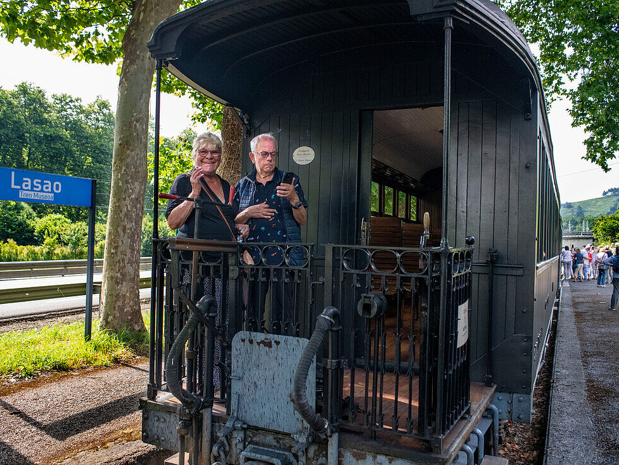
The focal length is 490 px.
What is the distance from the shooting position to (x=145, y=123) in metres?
7.77

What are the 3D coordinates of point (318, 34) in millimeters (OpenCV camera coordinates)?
(80, -1820, 4510)

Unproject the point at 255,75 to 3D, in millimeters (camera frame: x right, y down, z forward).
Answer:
(-578, -1683, 5233)

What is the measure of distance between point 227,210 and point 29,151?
4254 centimetres

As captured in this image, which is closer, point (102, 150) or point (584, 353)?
point (584, 353)

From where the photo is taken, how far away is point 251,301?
3242 mm

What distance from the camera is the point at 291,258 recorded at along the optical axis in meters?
3.66

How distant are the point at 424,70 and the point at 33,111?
44498mm

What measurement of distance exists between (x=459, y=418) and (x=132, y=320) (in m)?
5.66

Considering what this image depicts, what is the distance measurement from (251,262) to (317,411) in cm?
116

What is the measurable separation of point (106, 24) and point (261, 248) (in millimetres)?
8686

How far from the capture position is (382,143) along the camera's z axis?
802 centimetres

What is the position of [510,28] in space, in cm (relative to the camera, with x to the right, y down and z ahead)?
(141, -144, 347)

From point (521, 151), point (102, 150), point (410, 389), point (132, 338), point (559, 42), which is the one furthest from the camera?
point (102, 150)

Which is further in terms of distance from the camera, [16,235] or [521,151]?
[16,235]

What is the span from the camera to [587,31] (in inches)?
479

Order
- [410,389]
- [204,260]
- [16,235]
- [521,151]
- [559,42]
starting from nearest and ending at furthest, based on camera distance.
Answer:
1. [410,389]
2. [204,260]
3. [521,151]
4. [559,42]
5. [16,235]

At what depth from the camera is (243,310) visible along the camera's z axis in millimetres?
3384

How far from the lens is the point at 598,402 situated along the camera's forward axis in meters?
5.54

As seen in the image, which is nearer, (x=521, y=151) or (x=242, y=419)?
(x=242, y=419)

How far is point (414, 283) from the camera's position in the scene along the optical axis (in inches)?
109

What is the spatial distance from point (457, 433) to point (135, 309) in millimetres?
5802

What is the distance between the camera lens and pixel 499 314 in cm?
438
